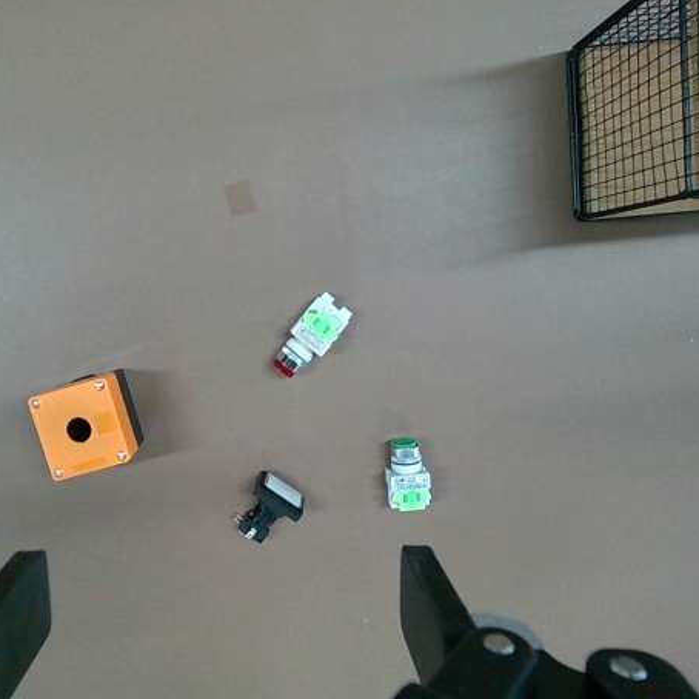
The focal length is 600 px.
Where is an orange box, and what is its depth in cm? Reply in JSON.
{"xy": [88, 428], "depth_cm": 52.0}
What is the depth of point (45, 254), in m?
0.561
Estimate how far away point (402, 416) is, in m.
0.576
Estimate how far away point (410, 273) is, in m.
0.564
